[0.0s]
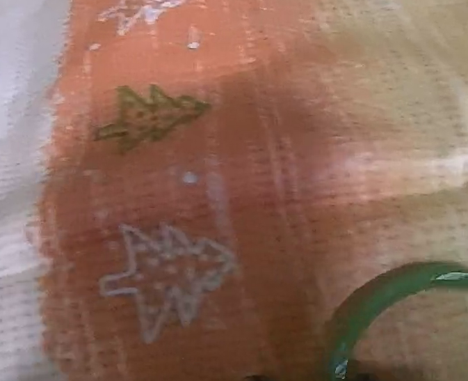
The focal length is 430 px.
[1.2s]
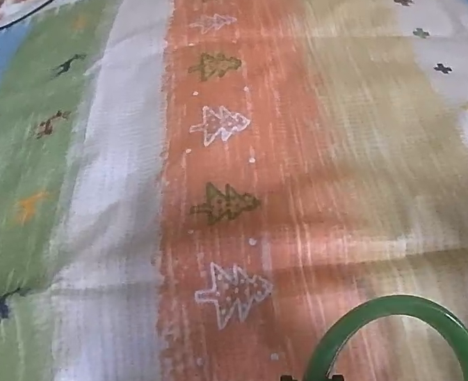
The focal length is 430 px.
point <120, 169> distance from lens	0.293 metres
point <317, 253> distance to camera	0.236 metres
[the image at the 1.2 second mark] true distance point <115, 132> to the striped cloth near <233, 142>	0.092 metres
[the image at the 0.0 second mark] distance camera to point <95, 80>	0.168 metres
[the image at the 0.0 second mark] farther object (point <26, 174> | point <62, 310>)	Point <26, 174>
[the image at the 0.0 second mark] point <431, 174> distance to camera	0.127 metres
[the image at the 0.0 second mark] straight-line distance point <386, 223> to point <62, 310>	0.104 metres
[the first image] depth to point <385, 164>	0.131 metres
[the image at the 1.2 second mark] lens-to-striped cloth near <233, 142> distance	0.296 metres
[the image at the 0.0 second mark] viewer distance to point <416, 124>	0.136 metres
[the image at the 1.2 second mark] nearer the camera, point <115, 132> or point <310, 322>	Point <310, 322>
